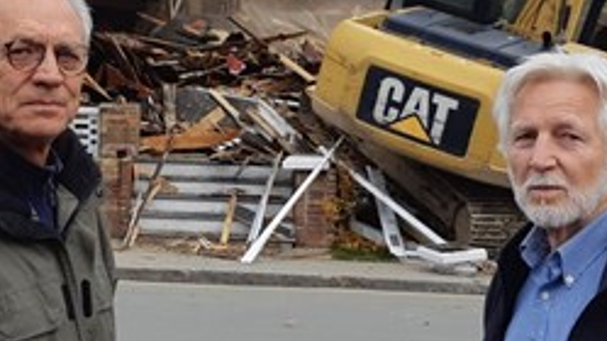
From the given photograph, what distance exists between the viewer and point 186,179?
14992 mm

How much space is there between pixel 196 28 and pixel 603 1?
608 centimetres

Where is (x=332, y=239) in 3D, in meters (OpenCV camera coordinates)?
(0.32, 0.78, 14.34)

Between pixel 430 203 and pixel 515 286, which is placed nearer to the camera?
pixel 515 286

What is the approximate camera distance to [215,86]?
1716 centimetres

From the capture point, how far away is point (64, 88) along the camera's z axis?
8.11ft

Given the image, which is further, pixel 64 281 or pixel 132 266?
pixel 132 266

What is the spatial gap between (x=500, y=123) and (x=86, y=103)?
14299 millimetres

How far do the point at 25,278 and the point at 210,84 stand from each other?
15.0m

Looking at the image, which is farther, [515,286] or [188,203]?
[188,203]

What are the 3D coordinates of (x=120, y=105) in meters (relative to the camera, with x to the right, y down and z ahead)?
(-2.17, -0.76, 14.67)

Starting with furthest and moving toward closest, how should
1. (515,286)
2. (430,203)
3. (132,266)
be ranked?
(430,203)
(132,266)
(515,286)

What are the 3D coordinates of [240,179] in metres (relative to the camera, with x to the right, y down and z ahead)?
(-0.76, 0.10, 15.03)

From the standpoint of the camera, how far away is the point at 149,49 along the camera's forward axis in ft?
57.0

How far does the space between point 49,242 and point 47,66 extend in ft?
1.16

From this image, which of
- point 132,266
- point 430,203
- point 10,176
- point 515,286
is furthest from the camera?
point 430,203

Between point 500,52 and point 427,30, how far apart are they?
0.90 meters

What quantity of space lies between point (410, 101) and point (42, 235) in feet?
35.9

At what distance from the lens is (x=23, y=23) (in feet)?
8.09

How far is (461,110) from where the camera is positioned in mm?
12826

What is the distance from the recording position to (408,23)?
13990 mm

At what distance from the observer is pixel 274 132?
15316 mm

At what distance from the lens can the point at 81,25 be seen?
8.41 feet
